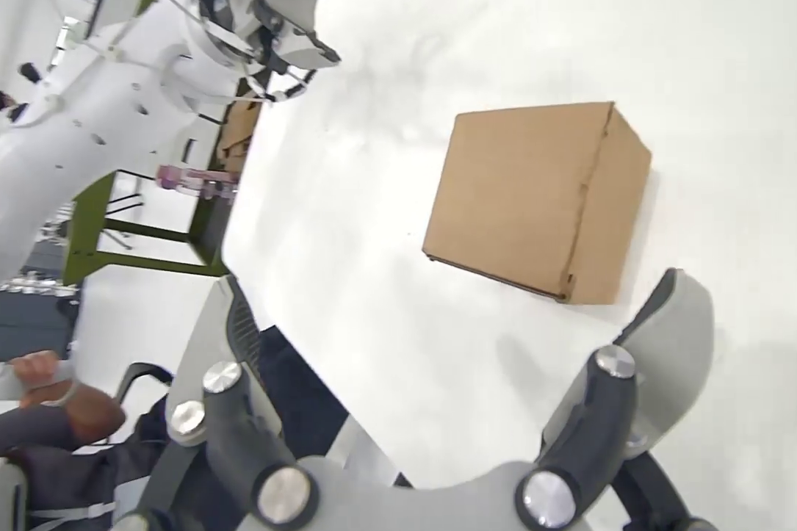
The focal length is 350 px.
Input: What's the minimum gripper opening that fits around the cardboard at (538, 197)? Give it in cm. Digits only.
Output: 10.3
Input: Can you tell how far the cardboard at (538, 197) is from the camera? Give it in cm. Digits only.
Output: 15.1
